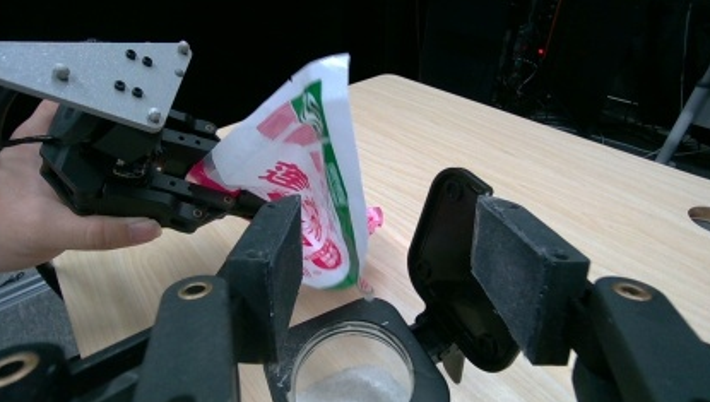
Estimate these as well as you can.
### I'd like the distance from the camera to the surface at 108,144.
approx. 178 millimeters

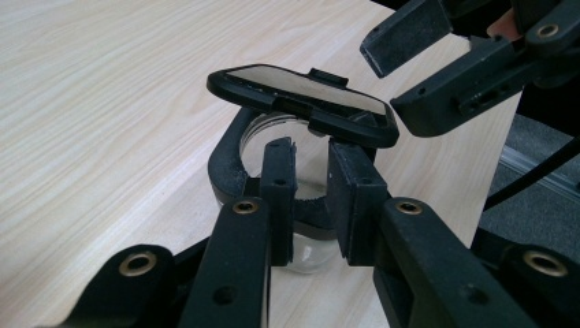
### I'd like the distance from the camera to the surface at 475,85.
approx. 102 millimeters

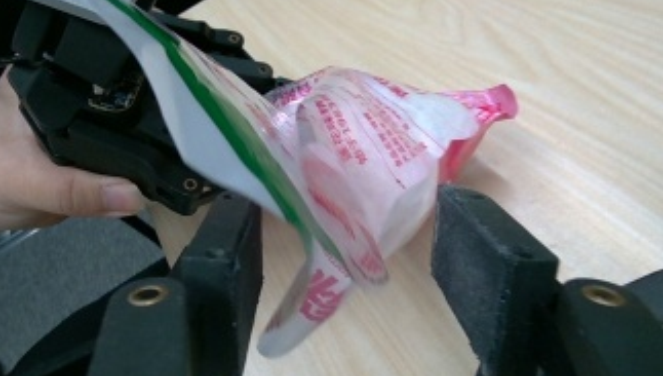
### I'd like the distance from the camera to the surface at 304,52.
approx. 342 millimeters

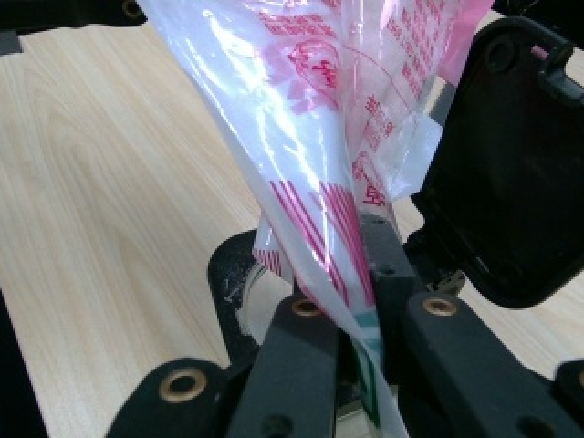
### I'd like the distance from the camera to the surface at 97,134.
approx. 327 millimeters

